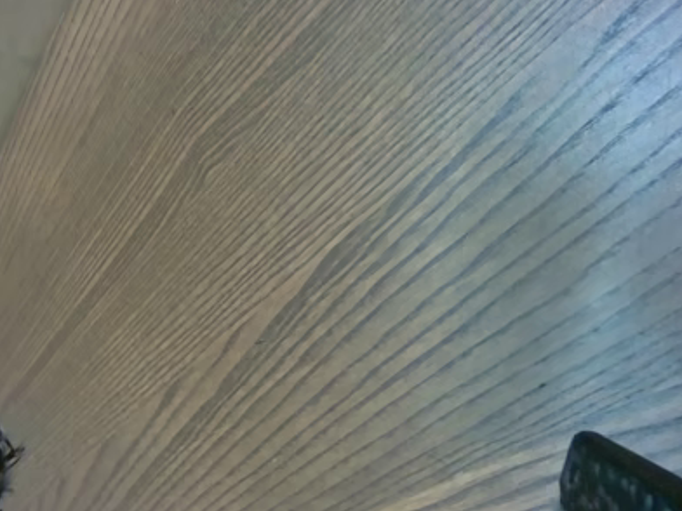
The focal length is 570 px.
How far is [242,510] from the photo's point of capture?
0.341 metres

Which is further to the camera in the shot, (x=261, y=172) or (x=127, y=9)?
(x=127, y=9)

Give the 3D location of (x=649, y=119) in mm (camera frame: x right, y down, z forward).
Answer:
(107, -48, 206)

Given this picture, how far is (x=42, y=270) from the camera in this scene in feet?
1.407

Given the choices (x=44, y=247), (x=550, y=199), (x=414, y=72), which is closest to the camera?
(x=550, y=199)

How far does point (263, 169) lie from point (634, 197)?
0.564 ft

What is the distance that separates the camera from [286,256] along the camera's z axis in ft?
0.978

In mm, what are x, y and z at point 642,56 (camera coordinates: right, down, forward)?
(104, -69, 204)

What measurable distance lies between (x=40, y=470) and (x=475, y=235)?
0.438m

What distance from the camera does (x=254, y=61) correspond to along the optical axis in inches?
11.50

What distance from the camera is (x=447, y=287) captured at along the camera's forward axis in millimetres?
253

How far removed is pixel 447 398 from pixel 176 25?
0.251 meters

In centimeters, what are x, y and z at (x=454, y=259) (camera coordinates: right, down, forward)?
(4.9, 0.2, 25.0)

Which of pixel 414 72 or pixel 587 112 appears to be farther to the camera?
pixel 414 72

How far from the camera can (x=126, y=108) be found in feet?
1.151

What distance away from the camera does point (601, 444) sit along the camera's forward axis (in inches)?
3.54

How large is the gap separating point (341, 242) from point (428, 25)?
0.345ft

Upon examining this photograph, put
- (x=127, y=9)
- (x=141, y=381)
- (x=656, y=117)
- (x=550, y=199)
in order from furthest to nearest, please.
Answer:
(x=141, y=381), (x=127, y=9), (x=550, y=199), (x=656, y=117)

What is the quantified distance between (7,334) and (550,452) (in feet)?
1.460

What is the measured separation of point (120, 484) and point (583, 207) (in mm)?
369

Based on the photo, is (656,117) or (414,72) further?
(414,72)

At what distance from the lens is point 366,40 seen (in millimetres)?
258

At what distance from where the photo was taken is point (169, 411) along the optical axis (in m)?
0.365
